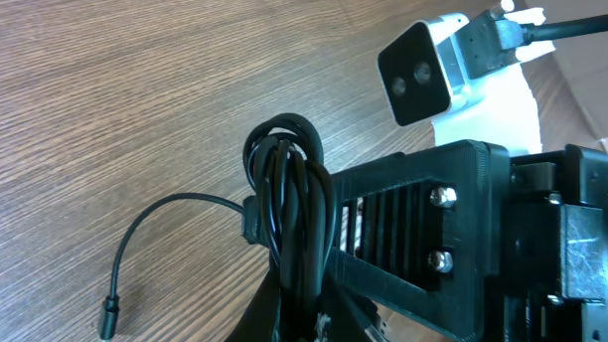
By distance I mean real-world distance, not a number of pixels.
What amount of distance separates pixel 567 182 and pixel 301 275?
0.273 ft

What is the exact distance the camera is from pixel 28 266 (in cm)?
19.0

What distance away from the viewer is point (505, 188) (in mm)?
105

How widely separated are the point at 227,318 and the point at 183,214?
84 millimetres

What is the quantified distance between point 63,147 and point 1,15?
0.315 feet

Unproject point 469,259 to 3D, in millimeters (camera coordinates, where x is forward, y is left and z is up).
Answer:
(97, -50, -27)

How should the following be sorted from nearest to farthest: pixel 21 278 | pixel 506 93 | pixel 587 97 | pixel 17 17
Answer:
pixel 506 93 → pixel 21 278 → pixel 17 17 → pixel 587 97

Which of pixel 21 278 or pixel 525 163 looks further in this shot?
pixel 21 278

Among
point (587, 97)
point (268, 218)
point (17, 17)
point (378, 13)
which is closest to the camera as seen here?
point (268, 218)

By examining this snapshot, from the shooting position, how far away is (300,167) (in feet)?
0.314

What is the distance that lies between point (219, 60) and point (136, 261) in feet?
0.577

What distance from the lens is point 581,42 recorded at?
60.0 cm

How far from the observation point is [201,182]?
0.251 meters

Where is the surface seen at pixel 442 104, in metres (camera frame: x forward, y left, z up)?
(0.139, -0.060, 0.029)

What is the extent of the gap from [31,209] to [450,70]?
0.248m

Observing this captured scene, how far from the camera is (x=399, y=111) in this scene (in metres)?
0.163

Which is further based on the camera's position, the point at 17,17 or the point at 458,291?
the point at 17,17

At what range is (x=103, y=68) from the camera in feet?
0.769

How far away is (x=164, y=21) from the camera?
0.869 feet

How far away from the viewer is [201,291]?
234mm

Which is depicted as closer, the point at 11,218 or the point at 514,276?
the point at 514,276

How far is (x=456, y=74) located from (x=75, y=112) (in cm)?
23.8

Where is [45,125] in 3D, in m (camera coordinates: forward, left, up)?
(0.210, 0.171, 0.030)
